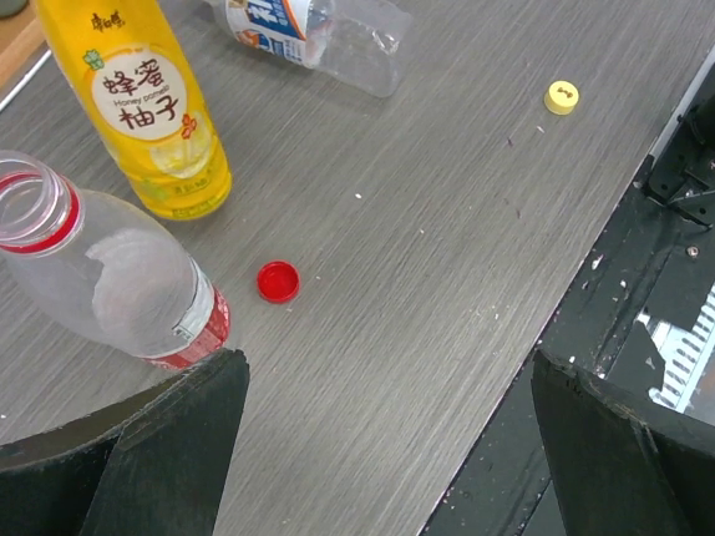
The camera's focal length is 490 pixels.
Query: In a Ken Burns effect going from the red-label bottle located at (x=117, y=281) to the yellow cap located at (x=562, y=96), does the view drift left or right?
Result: right
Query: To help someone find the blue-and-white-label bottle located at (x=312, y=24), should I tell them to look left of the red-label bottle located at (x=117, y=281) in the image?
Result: no
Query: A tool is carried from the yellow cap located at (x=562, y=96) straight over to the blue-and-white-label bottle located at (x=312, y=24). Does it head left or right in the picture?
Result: left
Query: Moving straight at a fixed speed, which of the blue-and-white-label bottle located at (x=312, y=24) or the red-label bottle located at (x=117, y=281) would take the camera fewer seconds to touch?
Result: the red-label bottle
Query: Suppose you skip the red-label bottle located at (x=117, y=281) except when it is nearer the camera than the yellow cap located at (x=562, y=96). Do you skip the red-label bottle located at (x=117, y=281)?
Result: no
